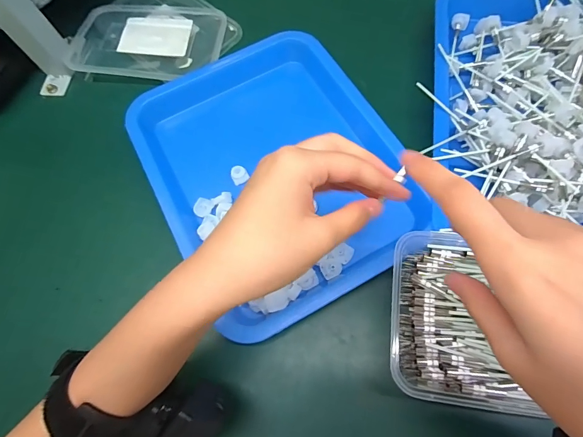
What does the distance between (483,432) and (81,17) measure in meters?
0.601

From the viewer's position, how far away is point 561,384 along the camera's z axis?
120 mm

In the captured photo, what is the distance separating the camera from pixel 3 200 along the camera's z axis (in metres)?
0.458

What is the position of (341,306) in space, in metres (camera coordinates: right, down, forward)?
(0.045, 0.077, 0.304)

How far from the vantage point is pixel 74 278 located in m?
0.576

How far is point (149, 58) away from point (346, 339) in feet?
1.271

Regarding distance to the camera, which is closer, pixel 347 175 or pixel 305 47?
pixel 347 175

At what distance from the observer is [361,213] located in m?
0.215

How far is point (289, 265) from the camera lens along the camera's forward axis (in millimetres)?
189

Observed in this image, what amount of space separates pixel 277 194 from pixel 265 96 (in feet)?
0.822

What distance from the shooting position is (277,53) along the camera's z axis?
39.0cm

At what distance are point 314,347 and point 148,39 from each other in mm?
394

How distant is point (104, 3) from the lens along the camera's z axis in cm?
46.3

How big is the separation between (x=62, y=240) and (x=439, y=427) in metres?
0.554

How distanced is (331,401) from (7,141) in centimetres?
47.4

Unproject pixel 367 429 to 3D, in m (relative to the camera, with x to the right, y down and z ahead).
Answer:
(0.061, 0.169, 0.278)

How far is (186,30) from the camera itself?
1.405 feet

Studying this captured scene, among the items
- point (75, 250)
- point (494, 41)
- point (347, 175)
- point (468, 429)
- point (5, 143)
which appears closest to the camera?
point (347, 175)

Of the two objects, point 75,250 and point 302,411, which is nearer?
point 302,411

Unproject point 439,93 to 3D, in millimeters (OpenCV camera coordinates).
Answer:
(149, -126, 347)

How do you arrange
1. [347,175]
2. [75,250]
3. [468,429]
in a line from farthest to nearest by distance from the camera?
[75,250]
[468,429]
[347,175]

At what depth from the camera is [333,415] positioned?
0.930 feet
